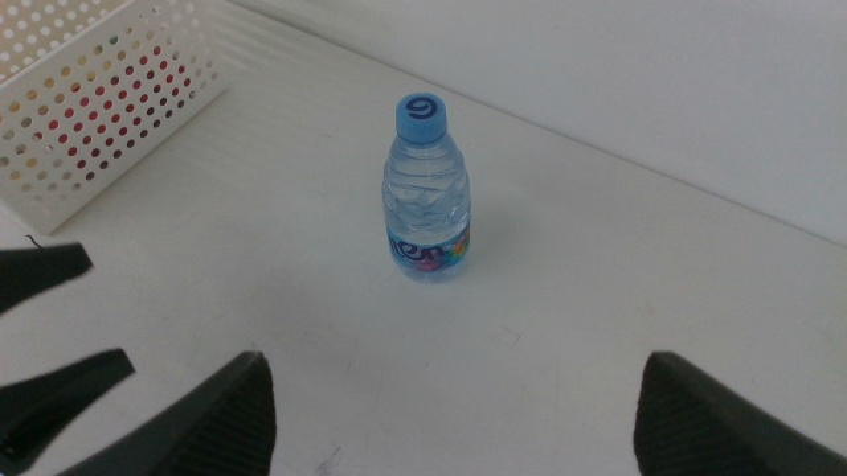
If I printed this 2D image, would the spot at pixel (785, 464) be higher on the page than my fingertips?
no
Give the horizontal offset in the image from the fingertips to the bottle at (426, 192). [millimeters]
left by 4
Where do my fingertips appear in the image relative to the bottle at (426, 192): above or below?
below
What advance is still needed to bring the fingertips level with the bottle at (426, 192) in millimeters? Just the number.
280
